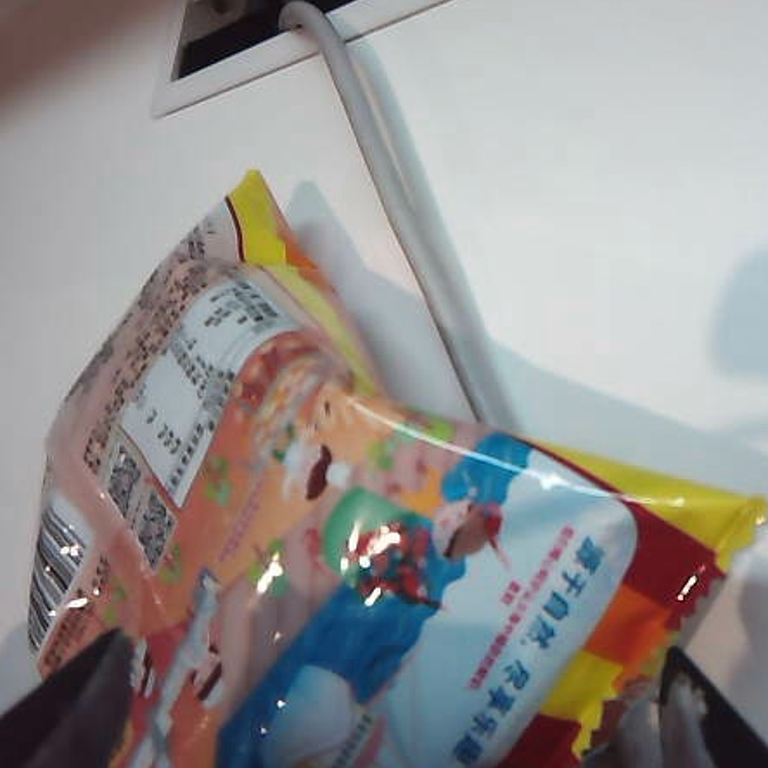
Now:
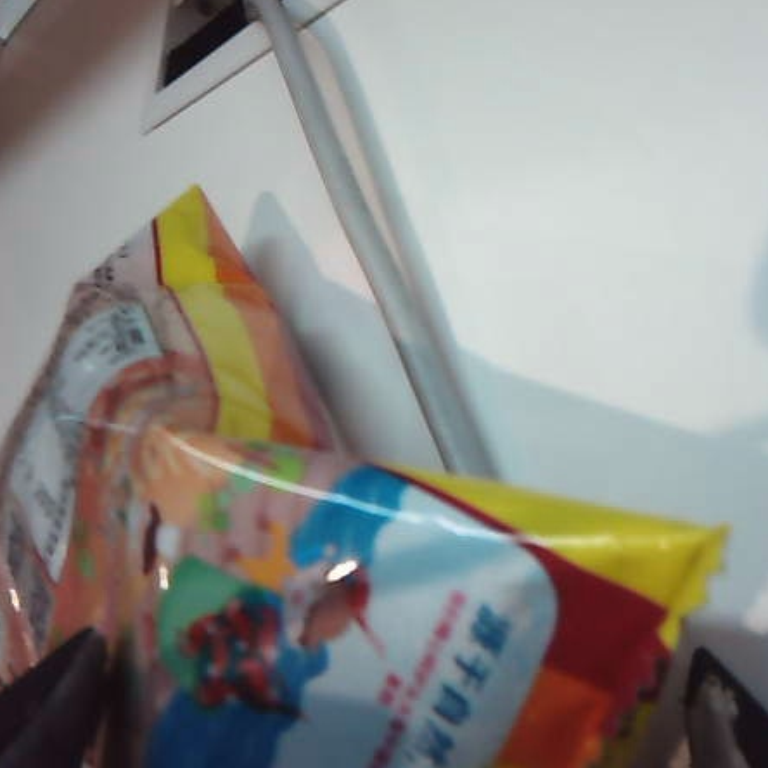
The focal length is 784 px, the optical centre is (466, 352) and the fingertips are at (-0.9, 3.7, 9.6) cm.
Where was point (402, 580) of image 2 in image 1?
[527, 516]
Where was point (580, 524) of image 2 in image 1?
[660, 488]
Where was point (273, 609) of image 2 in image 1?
[425, 530]
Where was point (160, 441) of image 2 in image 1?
[335, 399]
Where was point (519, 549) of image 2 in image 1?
[617, 502]
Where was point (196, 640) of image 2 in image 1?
[360, 549]
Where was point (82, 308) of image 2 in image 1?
[193, 278]
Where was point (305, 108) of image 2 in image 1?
[361, 118]
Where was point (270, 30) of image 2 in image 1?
[324, 46]
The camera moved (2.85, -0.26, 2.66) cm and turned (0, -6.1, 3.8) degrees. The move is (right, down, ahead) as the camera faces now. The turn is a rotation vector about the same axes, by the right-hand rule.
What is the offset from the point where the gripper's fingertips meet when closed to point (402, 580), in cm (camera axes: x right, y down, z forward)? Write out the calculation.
In image 1: (527, 516)
Lens distortion: small
With the camera's turn undone = (527, 516) rotated by (0, 6.1, -3.8) degrees = (623, 511)
Shift in x = 623 − 402 = 221 px
Pixels from centre = 623 − 466 = 157 px
Depth = (focal length × move right − pixels from centre × move ahead) / shift = (784 × 2.85 − 157 × 2.66) / 221 = (2234.4 − 417.62) / 221 = 1816.78 / 221 = 8.2 cm
Right of the camera = (x − centre x) × depth / focal length = (402 − 466) × 8.2 / 784 = -0.7 cm
Down from the camera = (y − centre y) × depth / focal length = (580 − 352) × 8.2 / 784 = 2.4 cm
From the fingertips = (right, down, depth) − fingertips = (-0.7, 2.4, 8.2) − (-0.9, 3.7, 9.6) = (0.2, -1.3, -1.4) cm
Between the fingers? no
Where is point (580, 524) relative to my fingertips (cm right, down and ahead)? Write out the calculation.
In image 1: (660, 488)
Lens distortion: small
With the camera's turn undone = (660, 488) rotated by (0, 6.1, -3.8) degrees = (760, 476)
Shift in x = 760 − 580 = 180 px
Pixels from centre = 760 − 466 = 294 px
Depth = (focal length × move right − pixels from centre × move ahead) / shift = (784 × 2.85 − 294 × 2.66) / 180 = (2234.4 − 782.04) / 180 = 1452.36 / 180 = 8.1 cm
Right of the camera = (x − centre x) × depth / focal length = (580 − 466) × 8.1 / 784 = 1.2 cm
Down from the camera = (y − centre y) × depth / focal length = (524 − 352) × 8.1 / 784 = 1.8 cm
From the fingertips = (right, down, depth) − fingertips = (1.2, 1.8, 8.1) − (-0.9, 3.7, 9.6) = (2.1, -1.9, -1.5) cm
Between the fingers? no
